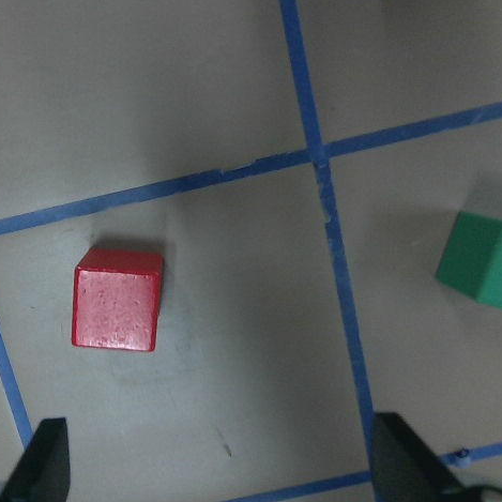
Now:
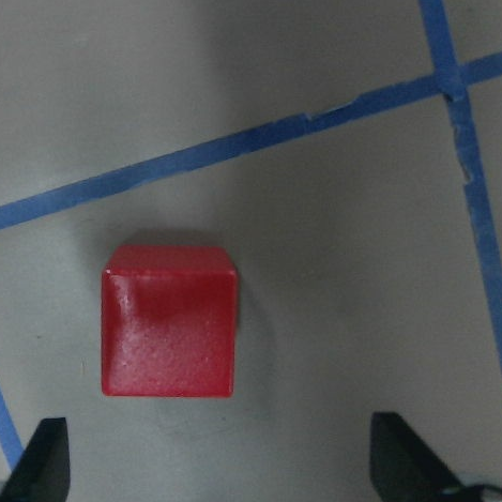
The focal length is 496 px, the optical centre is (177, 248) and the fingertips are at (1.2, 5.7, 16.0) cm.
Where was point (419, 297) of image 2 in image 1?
[293, 296]
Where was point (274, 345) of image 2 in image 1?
[194, 322]
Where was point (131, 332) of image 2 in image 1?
[92, 307]
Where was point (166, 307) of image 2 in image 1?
[115, 292]
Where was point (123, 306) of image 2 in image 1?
[87, 290]
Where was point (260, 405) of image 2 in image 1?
[183, 363]
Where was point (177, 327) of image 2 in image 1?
[121, 306]
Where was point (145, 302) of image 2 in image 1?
[101, 288]
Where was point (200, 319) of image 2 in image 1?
[136, 301]
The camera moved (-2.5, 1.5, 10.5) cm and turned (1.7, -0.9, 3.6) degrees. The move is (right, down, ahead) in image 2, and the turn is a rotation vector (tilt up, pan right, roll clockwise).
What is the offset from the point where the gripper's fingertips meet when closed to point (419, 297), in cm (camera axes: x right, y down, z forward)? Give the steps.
Match in image 1: (293, 296)
Lens distortion: small
Corrected for the turn = (293, 296) rotated by (-1.7, 0.9, -3.6) degrees = (305, 303)
Disparity in x = 305 - 419 = -114 px
Pixels from centre = 305 - 177 = 128 px
Depth = (focal length * move right - pixels from centre * move ahead) / disparity = (496 * (-2.5) - 128 * 10.5) / (-114) = (-1240 - 1344) / (-114) = -2584 / (-114) = 22.7 cm
Right of the camera = (x - centre x) * depth / focal length = (419 - 177) * 22.7 / 496 = 11.1 cm
Down from the camera = (y - centre y) * depth / focal length = (297 - 248) * 22.7 / 496 = 2.2 cm
Offset = (right, down, depth) - fingertips = (11.1, 2.2, 22.7) - (1.2, 5.7, 16.0) = (9.9, -3.5, 6.7) cm
Between the fingers? no
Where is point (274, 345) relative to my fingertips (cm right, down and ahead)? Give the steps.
Match in image 1: (194, 322)
Lens distortion: small
Corrected for the turn = (194, 322) rotated by (-1.7, 0.9, -3.6) degrees = (207, 336)
Disparity in x = 207 - 274 = -67 px
Pixels from centre = 207 - 177 = 30 px
Depth = (focal length * move right - pixels from centre * move ahead) / disparity = (496 * (-2.5) - 30 * 10.5) / (-67) = (-1240 - 315) / (-67) = -1555 / (-67) = 23.2 cm
Right of the camera = (x - centre x) * depth / focal length = (274 - 177) * 23.2 / 496 = 4.5 cm
Down from the camera = (y - centre y) * depth / focal length = (345 - 248) * 23.2 / 496 = 4.5 cm
Offset = (right, down, depth) - fingertips = (4.5, 4.5, 23.2) - (1.2, 5.7, 16.0) = (3.3, -1.2, 7.2) cm
Between the fingers? no
